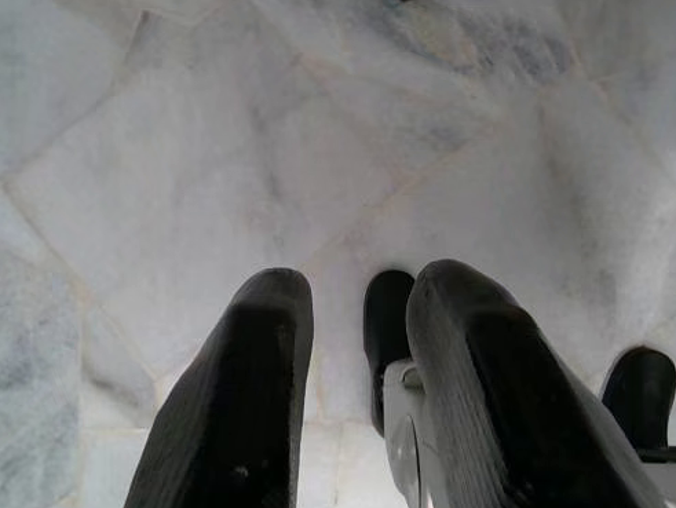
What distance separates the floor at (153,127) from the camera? The depth is 64.3 cm.
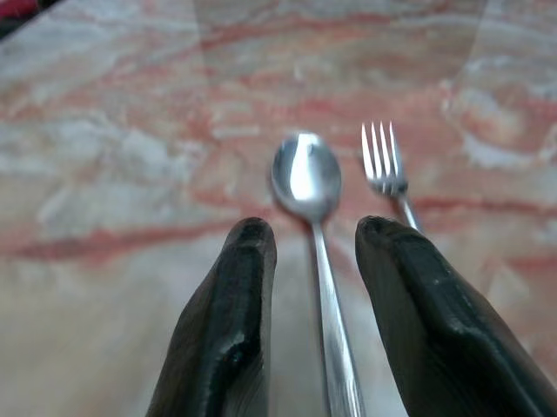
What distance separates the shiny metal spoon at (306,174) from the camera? The depth is 16.9 cm.
